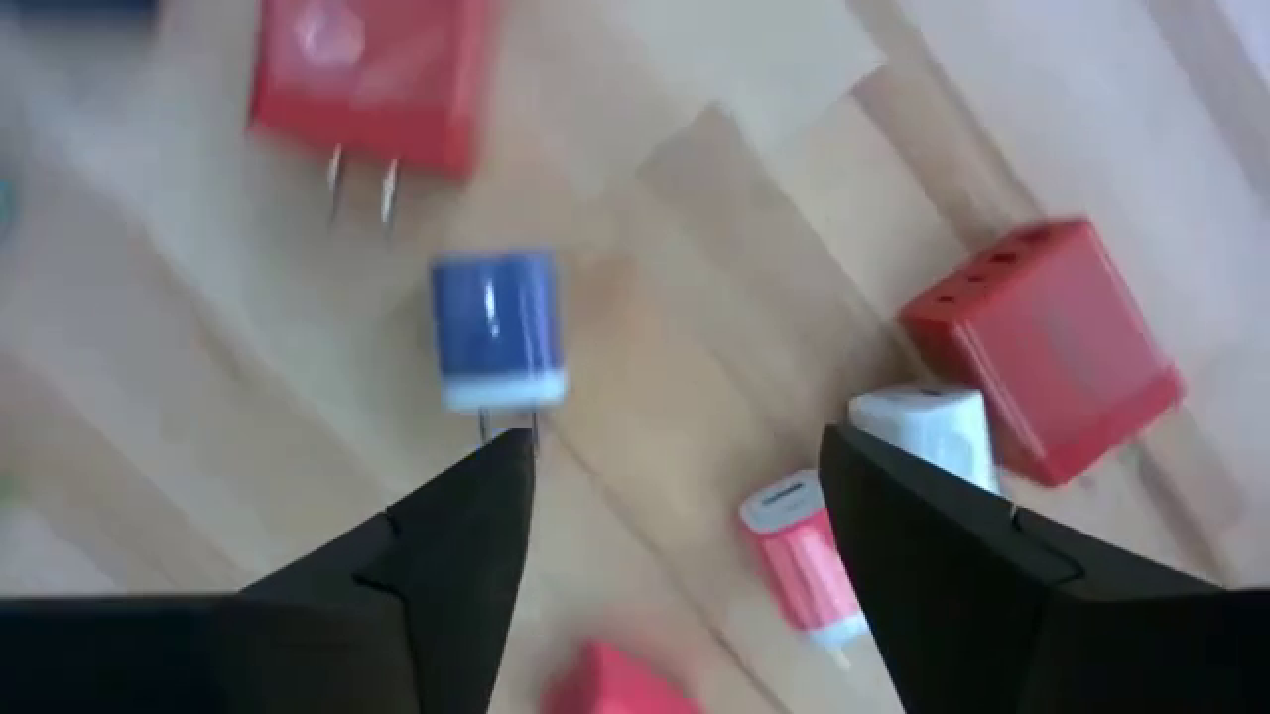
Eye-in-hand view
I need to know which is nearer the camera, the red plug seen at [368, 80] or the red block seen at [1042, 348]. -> the red plug
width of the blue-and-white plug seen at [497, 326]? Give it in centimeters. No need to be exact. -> approximately 3 cm
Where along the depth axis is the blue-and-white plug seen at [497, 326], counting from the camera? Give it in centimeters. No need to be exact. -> approximately 14 cm
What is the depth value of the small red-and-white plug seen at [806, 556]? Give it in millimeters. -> approximately 161 mm
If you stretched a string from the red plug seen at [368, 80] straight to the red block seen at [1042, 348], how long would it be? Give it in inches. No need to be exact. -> approximately 7 in
